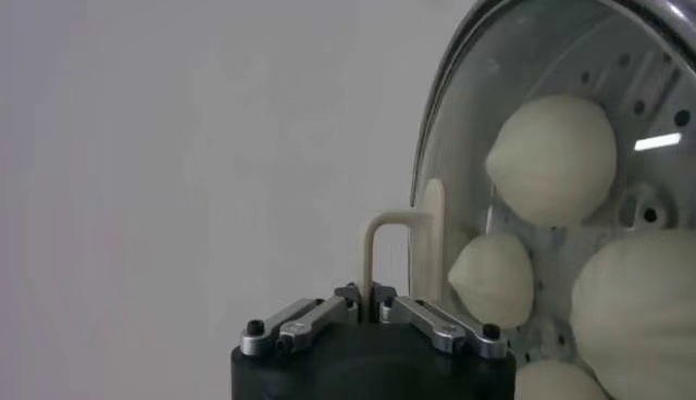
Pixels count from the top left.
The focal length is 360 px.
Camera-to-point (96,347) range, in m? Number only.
0.485

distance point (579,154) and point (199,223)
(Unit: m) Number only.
0.451

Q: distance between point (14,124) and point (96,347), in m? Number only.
0.317

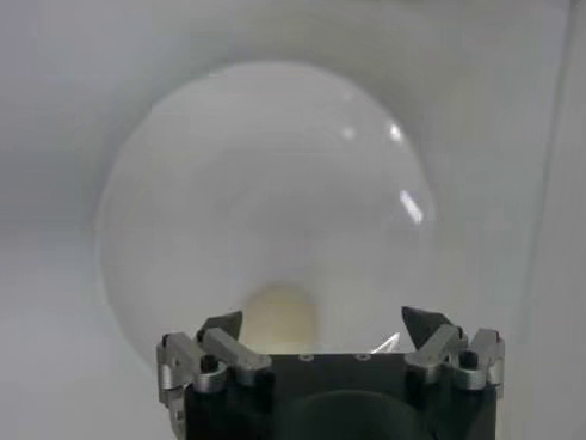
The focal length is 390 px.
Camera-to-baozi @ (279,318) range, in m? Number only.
0.376

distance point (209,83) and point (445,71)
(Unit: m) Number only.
0.258

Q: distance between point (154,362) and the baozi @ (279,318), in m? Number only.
0.116

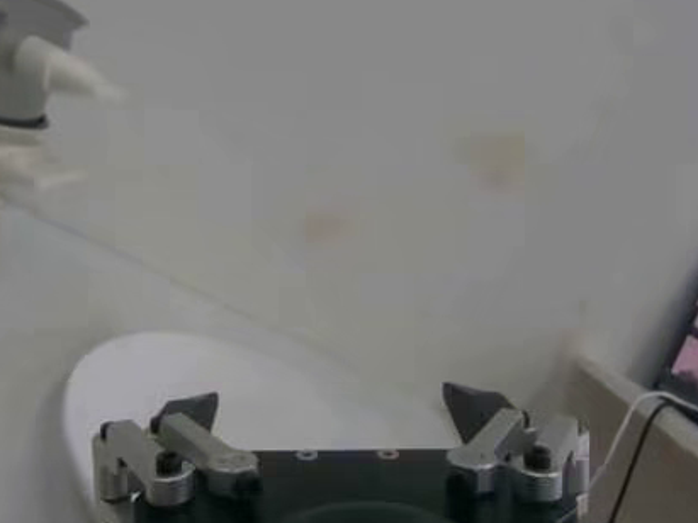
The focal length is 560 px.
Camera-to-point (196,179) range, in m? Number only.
0.644

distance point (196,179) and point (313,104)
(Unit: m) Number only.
0.161

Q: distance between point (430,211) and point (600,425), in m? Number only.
0.322

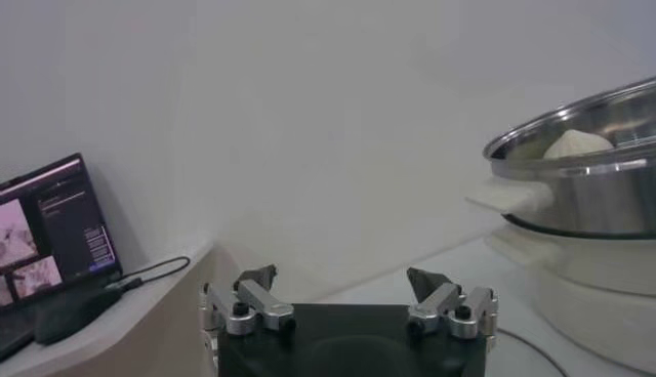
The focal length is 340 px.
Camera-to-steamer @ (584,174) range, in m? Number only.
0.273

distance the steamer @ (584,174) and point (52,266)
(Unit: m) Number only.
0.890

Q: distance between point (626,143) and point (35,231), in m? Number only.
1.030

